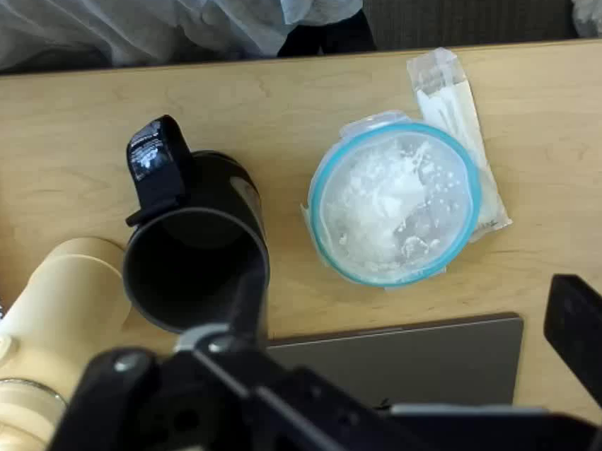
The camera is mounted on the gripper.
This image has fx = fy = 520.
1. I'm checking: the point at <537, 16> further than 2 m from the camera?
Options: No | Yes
No
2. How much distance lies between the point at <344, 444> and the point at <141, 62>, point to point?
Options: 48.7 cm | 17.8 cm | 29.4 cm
48.7 cm
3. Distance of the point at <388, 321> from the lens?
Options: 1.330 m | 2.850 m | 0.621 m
0.621 m
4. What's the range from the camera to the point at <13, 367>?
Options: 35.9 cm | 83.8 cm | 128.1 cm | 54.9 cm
35.9 cm
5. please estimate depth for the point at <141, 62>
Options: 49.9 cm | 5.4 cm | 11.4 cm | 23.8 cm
49.9 cm
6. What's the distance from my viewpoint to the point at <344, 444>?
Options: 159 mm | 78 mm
78 mm
